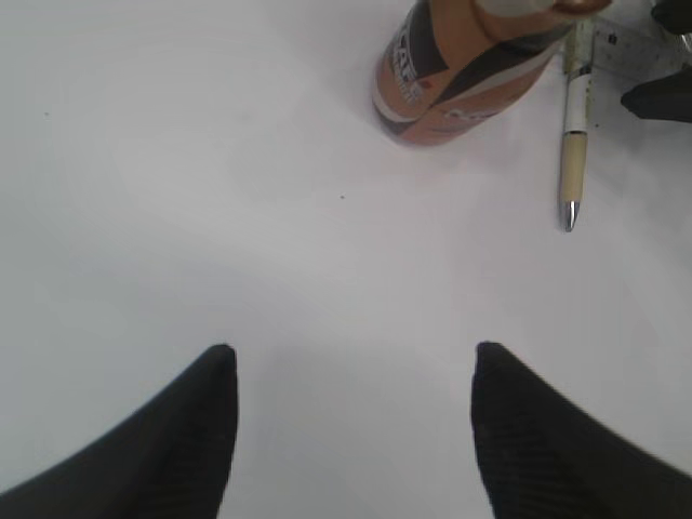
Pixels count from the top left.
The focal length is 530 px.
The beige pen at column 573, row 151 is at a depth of 295 millimeters.
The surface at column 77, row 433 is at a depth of 240 millimeters.
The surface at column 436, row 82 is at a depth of 203 millimeters.
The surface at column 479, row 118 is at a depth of 224 millimeters.
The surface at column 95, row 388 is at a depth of 242 millimeters.
